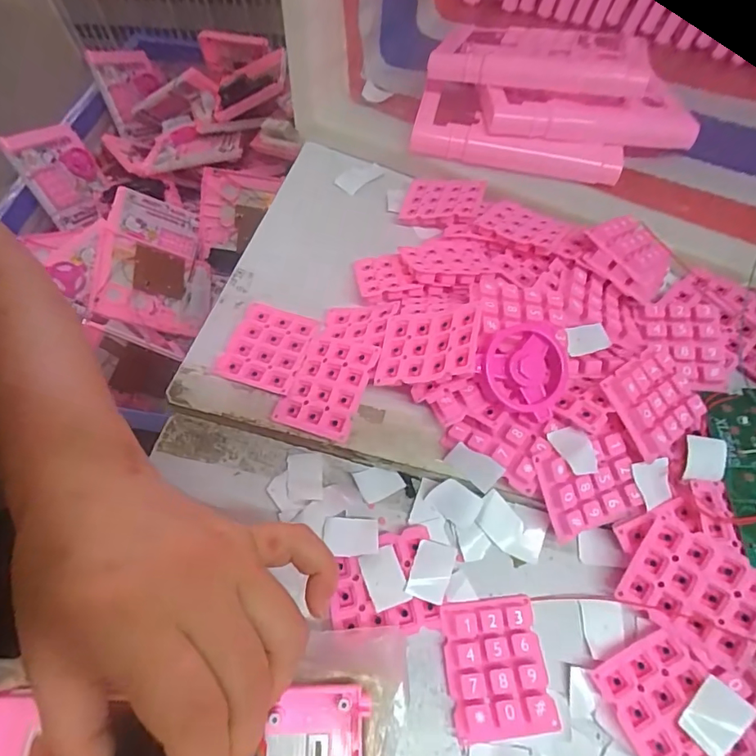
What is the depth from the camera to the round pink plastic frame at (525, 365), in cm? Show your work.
Edge pixels: (526, 322), (526, 417)
True size across the line of sight ≈ 5.3 cm
Apparent size = 417 - 322 = 95 px
Focal length ≈ 490 px
Depth = focal length × true size / apparent size = 490 × 5.3 / 95 = 27.3 cm
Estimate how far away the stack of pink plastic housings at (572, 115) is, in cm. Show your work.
Edge pixels: (425, 82), (699, 125)
True size across the line of sight ≈ 21.8 cm
Apparent size = √((699 - 425)² + (125 - 82)²) = 277 px
Depth = focal length × true size / apparent size = 490 × 21.8 / 277 = 38.6 cm
